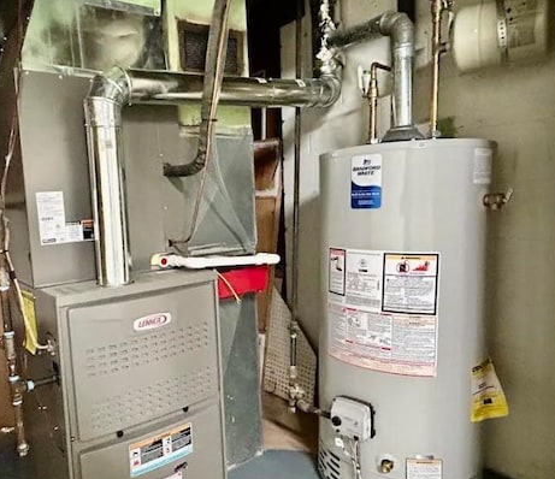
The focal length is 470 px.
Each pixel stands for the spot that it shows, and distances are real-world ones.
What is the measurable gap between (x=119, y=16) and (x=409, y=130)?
1077mm

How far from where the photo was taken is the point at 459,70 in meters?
1.90

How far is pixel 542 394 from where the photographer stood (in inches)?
70.9

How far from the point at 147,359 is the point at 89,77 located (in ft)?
3.16

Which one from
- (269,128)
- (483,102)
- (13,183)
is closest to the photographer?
(13,183)

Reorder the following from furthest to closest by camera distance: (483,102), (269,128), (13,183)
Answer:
1. (269,128)
2. (483,102)
3. (13,183)

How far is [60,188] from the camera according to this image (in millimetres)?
1508

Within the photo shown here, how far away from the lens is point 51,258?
1.49 meters

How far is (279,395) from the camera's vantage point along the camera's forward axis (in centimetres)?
265

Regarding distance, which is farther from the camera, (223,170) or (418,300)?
(223,170)

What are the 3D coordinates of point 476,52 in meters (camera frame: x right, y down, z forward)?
(0.67, -0.64, 1.68)

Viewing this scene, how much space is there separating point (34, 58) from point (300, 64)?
53.2 inches

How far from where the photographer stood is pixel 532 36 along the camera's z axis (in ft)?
5.17

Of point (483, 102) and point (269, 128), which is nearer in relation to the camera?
point (483, 102)

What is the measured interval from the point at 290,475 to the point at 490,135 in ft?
5.20

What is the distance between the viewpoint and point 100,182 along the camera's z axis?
142 cm

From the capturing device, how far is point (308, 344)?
8.55 feet

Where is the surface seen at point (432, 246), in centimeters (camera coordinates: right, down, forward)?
(49, 2, 153)

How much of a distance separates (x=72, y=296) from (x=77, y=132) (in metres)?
0.58

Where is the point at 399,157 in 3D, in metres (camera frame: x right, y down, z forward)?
(0.38, -0.26, 1.54)

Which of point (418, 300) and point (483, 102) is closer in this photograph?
point (418, 300)

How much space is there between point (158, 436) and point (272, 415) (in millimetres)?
1082

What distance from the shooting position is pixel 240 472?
1983 millimetres
